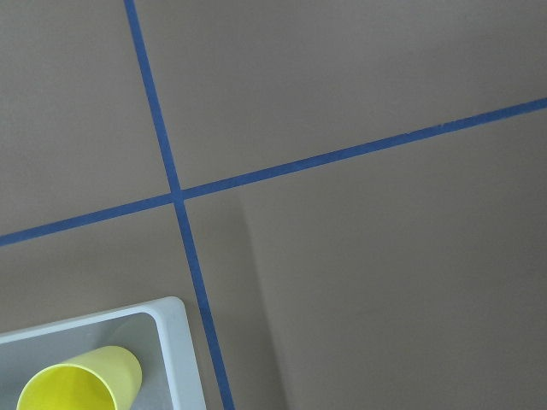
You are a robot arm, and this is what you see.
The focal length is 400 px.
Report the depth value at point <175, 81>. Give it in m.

approximately 0.391 m

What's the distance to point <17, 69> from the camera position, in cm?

approximately 39.2 cm

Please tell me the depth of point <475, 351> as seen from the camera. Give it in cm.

approximately 37.7 cm

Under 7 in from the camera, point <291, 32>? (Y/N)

N

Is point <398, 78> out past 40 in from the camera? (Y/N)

N

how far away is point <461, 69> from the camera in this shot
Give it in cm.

approximately 39.0 cm

